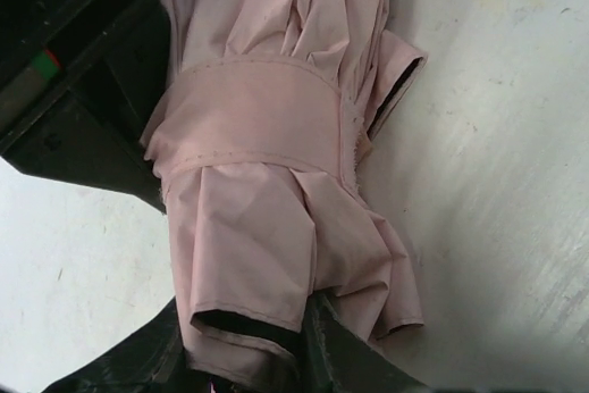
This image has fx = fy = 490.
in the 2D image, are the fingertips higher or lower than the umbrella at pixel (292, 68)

Lower

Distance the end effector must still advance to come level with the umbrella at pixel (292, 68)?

2.8 centimetres

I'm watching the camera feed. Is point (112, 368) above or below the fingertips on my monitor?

Below

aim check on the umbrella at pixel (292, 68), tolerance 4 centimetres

No

